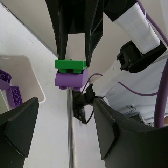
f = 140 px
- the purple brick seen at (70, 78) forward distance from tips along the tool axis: 2 centimetres
